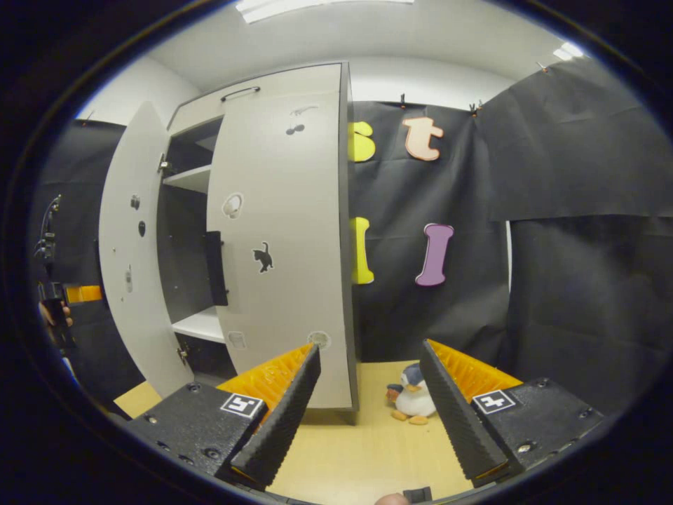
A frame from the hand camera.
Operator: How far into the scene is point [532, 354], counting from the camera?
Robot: 20 in
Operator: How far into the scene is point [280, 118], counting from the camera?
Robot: 15 in
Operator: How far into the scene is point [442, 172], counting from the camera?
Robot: 33 in
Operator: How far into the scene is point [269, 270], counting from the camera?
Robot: 17 in
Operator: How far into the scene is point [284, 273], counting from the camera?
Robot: 16 in
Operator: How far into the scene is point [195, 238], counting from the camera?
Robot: 25 in
